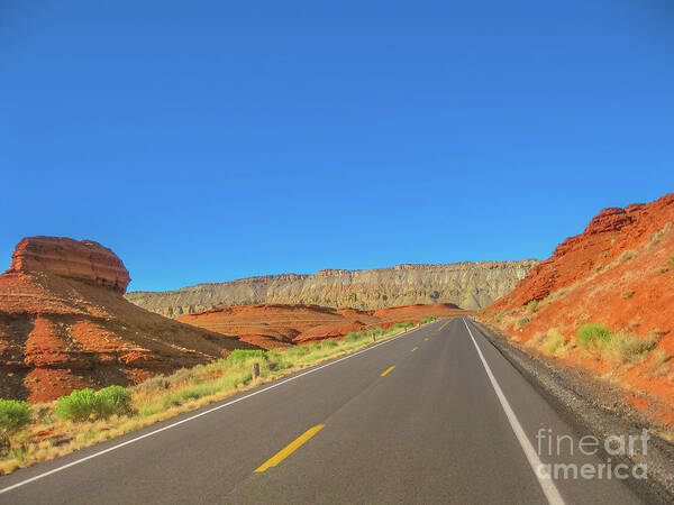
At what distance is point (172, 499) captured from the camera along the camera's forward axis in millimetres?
4324

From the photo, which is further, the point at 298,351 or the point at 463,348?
the point at 298,351

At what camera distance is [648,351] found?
9.66 meters

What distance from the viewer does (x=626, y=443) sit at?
5422mm

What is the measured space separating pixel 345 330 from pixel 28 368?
46763mm

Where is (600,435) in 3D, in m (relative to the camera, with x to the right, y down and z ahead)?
(3.79, 2.64, 5.79)

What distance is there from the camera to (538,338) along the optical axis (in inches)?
789

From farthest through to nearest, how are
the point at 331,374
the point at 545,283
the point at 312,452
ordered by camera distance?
the point at 545,283 → the point at 331,374 → the point at 312,452

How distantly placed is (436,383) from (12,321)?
28609 mm

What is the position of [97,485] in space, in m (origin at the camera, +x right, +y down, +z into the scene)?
(-3.01, 2.92, 5.05)

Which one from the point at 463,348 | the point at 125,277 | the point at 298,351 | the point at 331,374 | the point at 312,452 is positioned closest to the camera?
the point at 312,452

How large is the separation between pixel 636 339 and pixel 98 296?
138ft

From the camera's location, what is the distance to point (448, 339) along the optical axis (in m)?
27.7

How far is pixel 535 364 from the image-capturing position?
546 inches

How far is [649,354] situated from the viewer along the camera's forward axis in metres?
9.52

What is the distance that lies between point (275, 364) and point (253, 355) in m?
4.55

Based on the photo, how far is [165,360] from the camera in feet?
94.3

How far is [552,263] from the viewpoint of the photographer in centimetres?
4959

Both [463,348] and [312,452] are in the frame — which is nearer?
[312,452]

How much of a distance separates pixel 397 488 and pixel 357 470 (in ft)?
2.28

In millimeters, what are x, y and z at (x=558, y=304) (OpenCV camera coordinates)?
(13073, 3078, 23703)

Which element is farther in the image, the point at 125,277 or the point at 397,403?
the point at 125,277

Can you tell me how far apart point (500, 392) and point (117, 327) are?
30.6 metres
